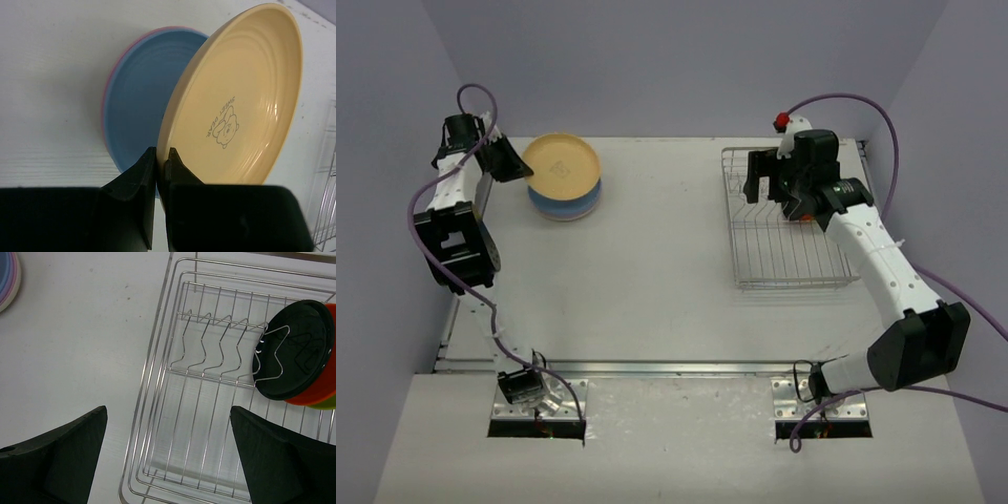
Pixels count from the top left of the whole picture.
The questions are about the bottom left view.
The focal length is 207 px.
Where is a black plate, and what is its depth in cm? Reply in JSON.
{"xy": [294, 351], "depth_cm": 30.8}
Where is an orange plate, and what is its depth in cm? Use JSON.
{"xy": [315, 393], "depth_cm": 27.5}
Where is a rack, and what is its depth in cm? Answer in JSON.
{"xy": [152, 383], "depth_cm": 40.0}
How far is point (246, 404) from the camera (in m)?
0.378
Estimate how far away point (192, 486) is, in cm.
37.3
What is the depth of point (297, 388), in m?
0.278
